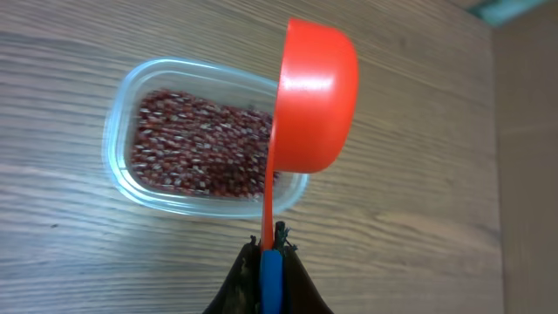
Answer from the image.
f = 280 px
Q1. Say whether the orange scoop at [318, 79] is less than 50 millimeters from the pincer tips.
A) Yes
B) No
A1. B

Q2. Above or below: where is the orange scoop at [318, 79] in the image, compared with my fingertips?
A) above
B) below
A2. A

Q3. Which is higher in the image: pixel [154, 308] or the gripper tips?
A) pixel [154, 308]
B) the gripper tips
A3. B

